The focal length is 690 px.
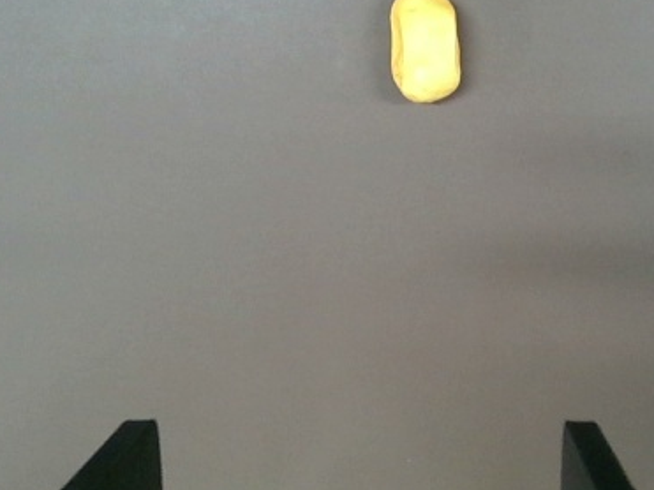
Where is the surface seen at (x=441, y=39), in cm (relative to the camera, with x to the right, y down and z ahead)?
(9.0, -16.1, 52.3)

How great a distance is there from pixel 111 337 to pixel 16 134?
0.21m

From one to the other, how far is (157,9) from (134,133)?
11.3 cm

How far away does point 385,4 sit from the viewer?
0.58 m

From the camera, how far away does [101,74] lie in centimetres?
63.4

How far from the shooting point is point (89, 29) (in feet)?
2.05

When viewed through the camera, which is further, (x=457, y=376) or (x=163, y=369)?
(x=163, y=369)

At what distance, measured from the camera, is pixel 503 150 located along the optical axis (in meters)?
0.59

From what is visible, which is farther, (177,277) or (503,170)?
(177,277)

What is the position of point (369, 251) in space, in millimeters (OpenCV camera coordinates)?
(40, 5, 637)

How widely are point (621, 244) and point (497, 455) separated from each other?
24.1 centimetres

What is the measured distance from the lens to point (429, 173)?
61.1 cm

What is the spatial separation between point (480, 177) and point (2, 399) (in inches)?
20.82

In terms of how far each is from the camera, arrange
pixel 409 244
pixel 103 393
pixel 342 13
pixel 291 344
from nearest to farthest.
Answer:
pixel 342 13 < pixel 409 244 < pixel 291 344 < pixel 103 393

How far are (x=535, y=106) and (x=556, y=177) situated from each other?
0.07 meters

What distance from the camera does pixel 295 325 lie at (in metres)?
0.67

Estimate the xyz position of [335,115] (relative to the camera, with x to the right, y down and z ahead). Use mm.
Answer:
(9, -116, 610)

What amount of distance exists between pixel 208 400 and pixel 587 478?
610 millimetres

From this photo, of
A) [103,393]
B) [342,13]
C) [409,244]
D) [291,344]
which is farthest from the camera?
[103,393]

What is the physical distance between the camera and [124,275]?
0.68m

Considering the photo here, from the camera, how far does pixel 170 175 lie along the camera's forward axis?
2.128 feet

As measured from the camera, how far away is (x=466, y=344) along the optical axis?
25.43 inches

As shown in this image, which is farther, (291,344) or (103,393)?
(103,393)
